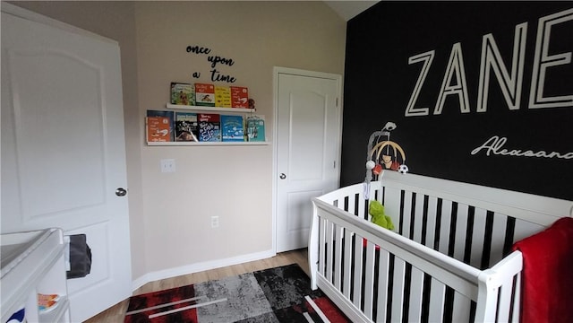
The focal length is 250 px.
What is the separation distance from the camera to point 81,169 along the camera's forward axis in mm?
1702

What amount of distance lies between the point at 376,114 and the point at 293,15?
4.32 ft

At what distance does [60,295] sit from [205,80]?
179 cm

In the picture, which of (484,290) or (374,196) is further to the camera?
(374,196)

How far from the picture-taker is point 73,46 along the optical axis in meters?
1.63

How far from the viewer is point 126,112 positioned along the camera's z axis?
200 cm

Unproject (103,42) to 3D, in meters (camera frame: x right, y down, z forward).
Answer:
(-1.27, -0.82, 1.77)

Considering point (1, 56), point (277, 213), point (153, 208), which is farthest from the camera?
point (277, 213)

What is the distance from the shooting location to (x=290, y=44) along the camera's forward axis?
2609 mm

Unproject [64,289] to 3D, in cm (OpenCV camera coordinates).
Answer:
(-116, 66, 132)

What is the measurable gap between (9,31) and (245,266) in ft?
7.75

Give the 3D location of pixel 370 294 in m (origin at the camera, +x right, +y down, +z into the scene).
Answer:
(0.50, 0.80, 1.53)

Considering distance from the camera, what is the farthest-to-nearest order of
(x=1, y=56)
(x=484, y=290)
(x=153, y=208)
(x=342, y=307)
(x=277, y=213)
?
1. (x=277, y=213)
2. (x=153, y=208)
3. (x=342, y=307)
4. (x=1, y=56)
5. (x=484, y=290)

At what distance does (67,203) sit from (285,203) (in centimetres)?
181

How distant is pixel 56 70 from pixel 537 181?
290cm

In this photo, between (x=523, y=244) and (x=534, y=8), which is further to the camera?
(x=534, y=8)

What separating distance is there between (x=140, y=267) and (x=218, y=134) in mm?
1338

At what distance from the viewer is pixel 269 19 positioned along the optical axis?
2500 mm

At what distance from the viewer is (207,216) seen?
2.44m

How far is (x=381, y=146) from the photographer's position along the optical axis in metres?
2.22

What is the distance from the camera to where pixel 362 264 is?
1623mm

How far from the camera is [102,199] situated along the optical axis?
1.82 metres

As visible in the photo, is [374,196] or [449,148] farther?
[374,196]
